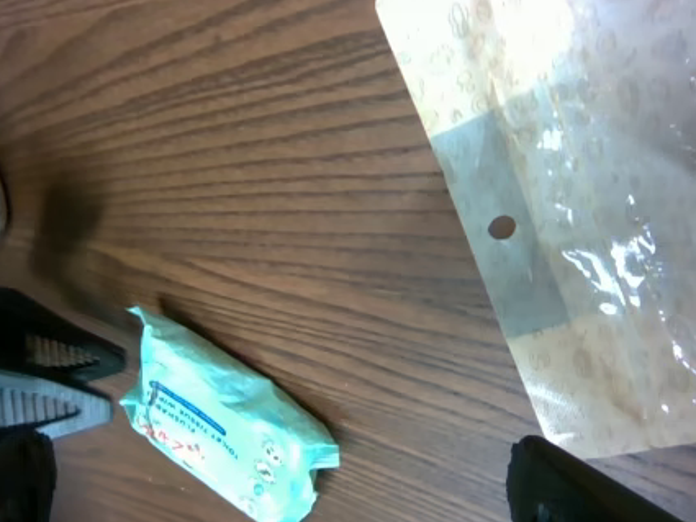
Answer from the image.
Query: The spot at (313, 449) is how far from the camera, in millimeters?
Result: It's roughly 243 mm from the lens.
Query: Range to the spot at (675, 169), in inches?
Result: About 5.5 in.
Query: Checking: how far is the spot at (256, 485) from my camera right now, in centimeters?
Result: It's roughly 26.1 cm from the lens.
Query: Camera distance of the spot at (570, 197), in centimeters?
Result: That's 15.5 cm.
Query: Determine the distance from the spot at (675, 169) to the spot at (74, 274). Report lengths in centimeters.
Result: Just about 31.0 cm.
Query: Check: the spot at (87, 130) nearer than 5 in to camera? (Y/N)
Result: N.
